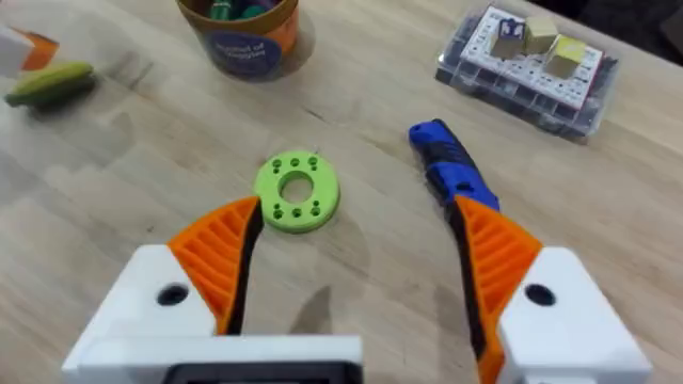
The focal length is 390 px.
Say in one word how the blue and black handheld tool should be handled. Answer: Carefully
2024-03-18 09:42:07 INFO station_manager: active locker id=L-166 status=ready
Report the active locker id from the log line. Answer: The active locker id is L-166.
Estimate the camera's range to the surface at (661, 120). Roughly is fine. Answer: 48cm
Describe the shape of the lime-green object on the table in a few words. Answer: A flat round ring
What's the range from the camera to the green disc at pixel (297, 192)? Roughly is fine. Answer: 43cm
How far does the spot at pixel (450, 174) lie from the point of view of this shot? Roughly is fine. Answer: 39cm
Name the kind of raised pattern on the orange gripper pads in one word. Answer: Ridges
